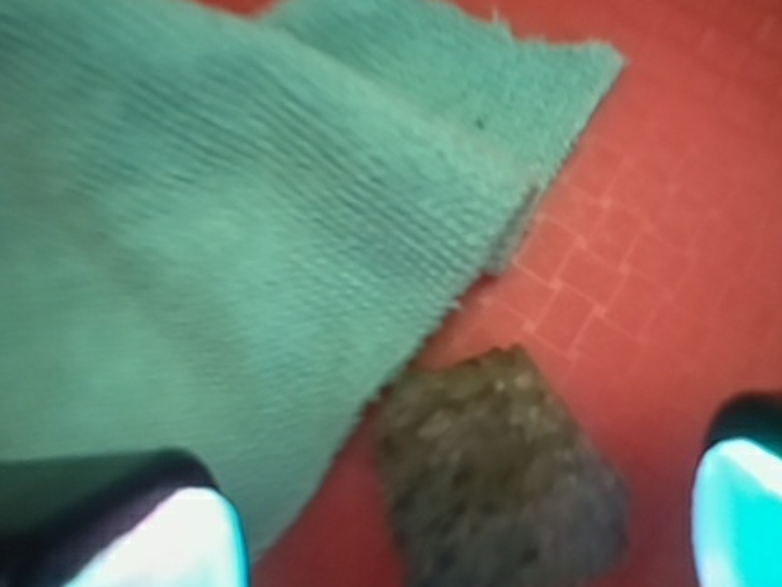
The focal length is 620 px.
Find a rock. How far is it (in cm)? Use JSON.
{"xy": [501, 502], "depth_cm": 12.7}
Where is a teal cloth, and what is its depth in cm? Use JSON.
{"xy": [188, 232], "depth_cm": 13.2}
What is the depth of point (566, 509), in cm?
12.7
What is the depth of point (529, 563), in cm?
12.5
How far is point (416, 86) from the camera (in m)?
0.14
